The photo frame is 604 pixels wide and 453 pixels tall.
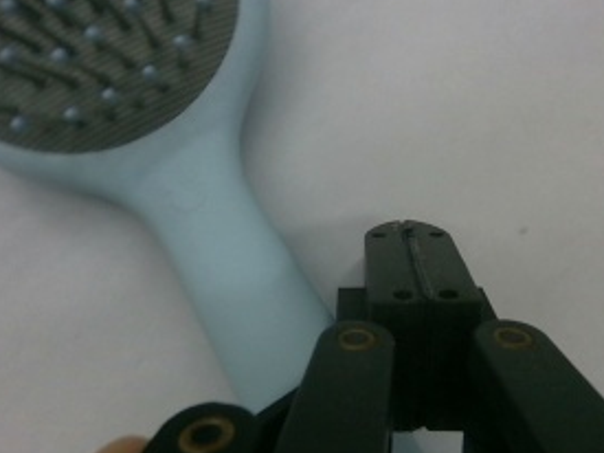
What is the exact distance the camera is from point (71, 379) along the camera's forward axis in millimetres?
113

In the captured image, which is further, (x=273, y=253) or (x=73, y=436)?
(x=73, y=436)

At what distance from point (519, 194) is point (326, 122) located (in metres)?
0.05

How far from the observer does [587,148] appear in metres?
0.12

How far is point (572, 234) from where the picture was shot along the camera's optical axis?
0.386 feet

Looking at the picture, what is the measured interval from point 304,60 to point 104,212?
0.06m

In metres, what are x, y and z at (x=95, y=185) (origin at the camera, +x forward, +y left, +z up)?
(0.106, 0.042, 0.008)

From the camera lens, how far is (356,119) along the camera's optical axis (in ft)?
0.40

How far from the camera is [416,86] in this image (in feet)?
0.40

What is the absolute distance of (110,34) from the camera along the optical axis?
8.7cm

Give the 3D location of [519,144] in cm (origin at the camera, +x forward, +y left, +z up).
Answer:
(12.1, -5.8, 2.2)

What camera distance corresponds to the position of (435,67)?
0.12m

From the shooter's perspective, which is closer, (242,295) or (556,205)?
(242,295)

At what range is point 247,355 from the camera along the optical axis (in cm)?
8.9

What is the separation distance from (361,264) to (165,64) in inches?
2.42

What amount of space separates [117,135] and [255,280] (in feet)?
0.12

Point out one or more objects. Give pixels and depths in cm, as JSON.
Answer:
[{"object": "blue hairbrush", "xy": [163, 174], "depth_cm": 10.4}]

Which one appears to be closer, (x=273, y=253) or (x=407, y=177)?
(x=273, y=253)
